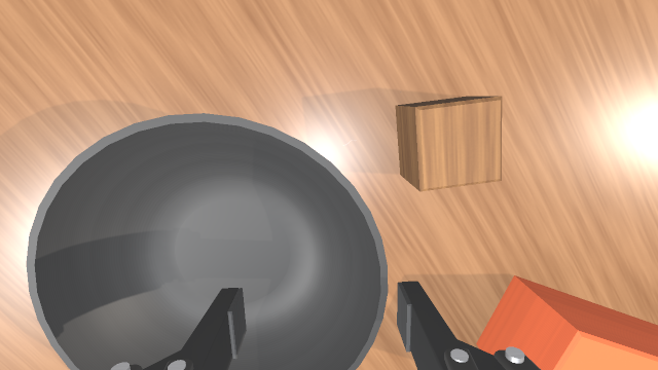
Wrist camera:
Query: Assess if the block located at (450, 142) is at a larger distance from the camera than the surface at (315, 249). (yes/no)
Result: No
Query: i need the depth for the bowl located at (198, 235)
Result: 6.5 in
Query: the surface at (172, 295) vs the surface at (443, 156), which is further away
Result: The surface at (172, 295)
